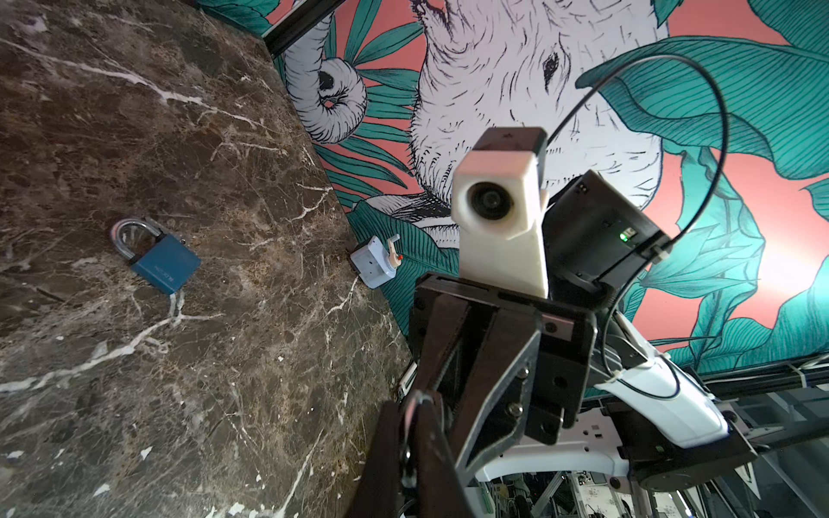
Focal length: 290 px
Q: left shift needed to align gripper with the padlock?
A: Yep.
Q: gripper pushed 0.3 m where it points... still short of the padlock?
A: Nope.
